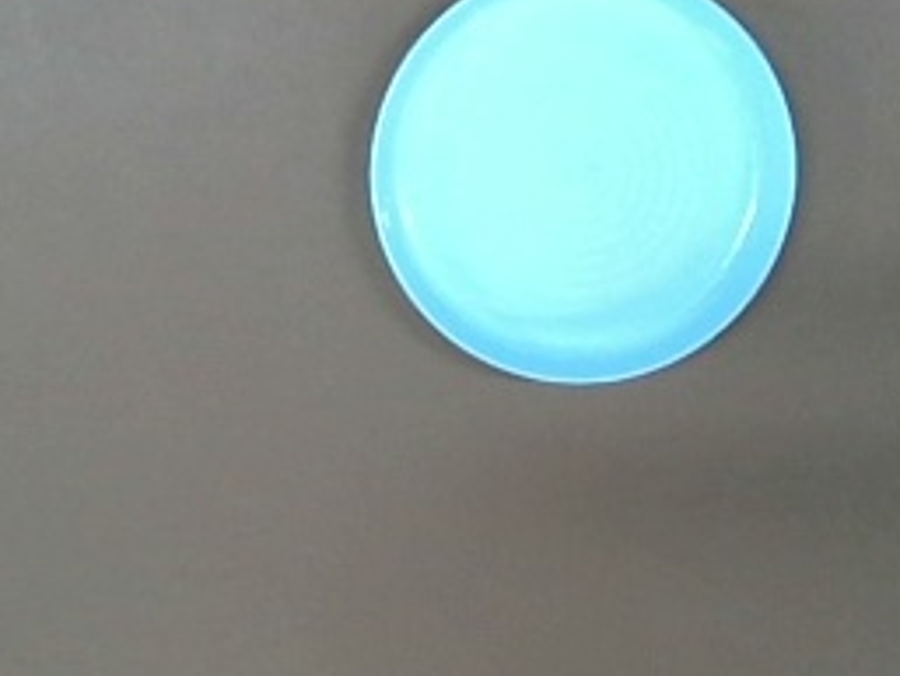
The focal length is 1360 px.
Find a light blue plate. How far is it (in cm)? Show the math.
Location: (590, 169)
Endpoints: (369, 171), (800, 171)
Span in pixels = 800 − 369 = 431 px
Actual span ≈ 19.0 cm
Depth = focal length × actual span / span in pixels = 1360 × 19.0 / 431 = 60.0 cm
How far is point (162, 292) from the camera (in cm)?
63.5
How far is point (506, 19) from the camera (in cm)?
60.0
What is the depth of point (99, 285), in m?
0.636
